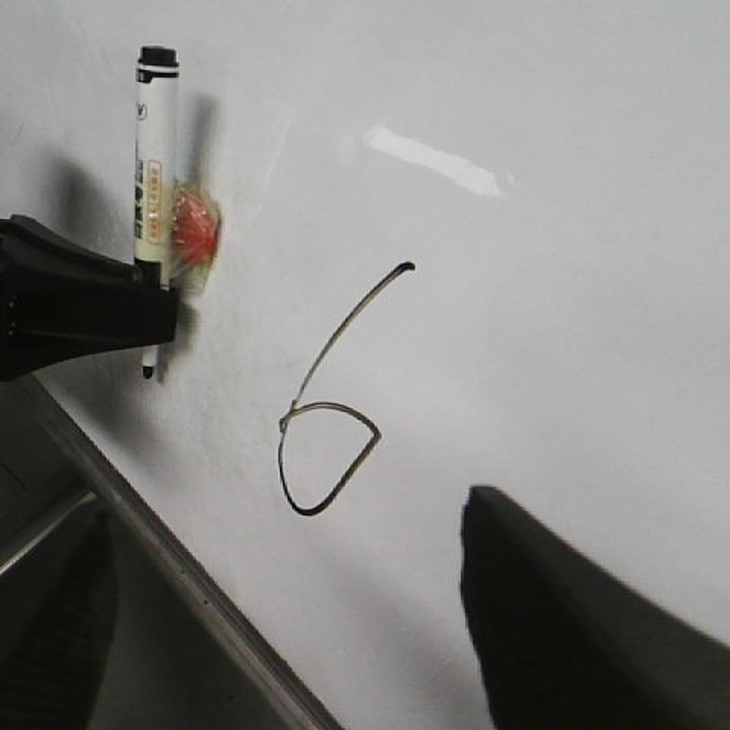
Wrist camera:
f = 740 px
For a student exercise: find the displacement, in the gripper frame, from the fingertips to the marker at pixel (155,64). (Unit: centimeters)

4.5 cm to the left, 7.2 cm up and 19.5 cm forward in the gripper frame.

